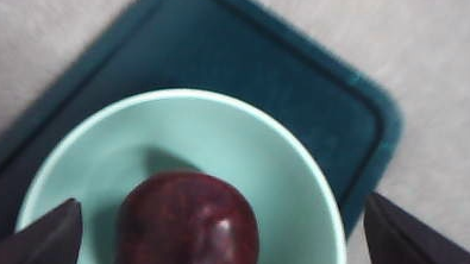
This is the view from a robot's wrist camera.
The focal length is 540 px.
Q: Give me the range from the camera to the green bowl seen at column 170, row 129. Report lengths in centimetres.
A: Around 24.5 centimetres
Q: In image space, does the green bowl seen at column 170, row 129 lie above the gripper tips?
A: Yes
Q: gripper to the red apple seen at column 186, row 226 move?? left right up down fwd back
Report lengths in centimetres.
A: Left: 1.6 centimetres, then down: 5.0 centimetres, then forward: 6.4 centimetres
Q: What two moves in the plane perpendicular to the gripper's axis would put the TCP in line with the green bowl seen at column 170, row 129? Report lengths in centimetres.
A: Left: 2.6 centimetres, then down: 3.5 centimetres
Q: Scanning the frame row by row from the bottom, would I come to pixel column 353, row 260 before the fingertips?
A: Yes
